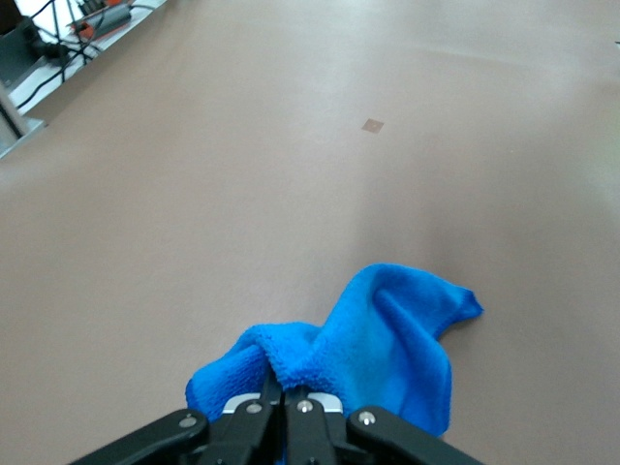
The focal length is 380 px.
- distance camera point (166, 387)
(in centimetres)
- The depth is 28.9 centimetres.
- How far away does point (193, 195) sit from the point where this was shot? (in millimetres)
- 422 millimetres or so.
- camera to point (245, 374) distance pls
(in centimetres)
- The depth is 14.4 centimetres.
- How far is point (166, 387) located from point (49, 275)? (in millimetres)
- ~165 millimetres
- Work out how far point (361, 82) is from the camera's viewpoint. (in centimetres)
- That's 60.7 centimetres.
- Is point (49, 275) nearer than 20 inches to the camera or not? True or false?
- true
